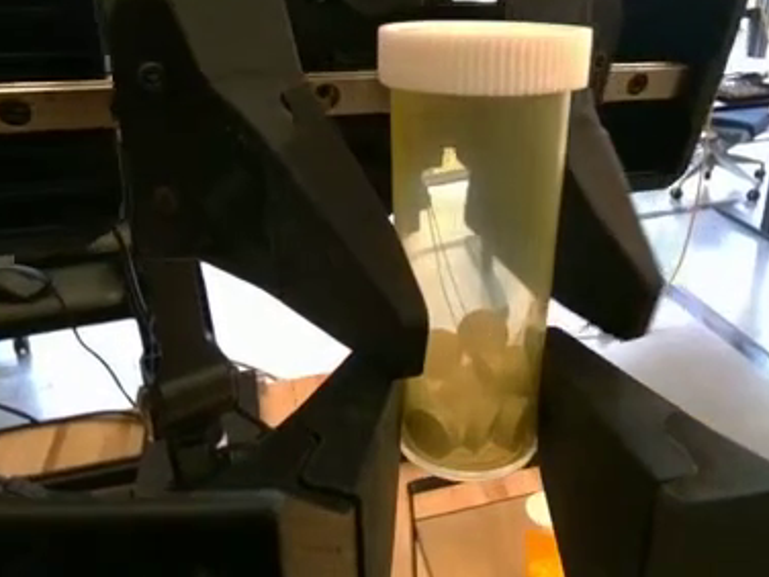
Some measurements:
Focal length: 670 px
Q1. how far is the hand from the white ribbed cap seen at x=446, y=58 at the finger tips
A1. approximately 0.052 metres

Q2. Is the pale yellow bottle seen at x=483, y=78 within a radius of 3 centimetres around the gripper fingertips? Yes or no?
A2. no

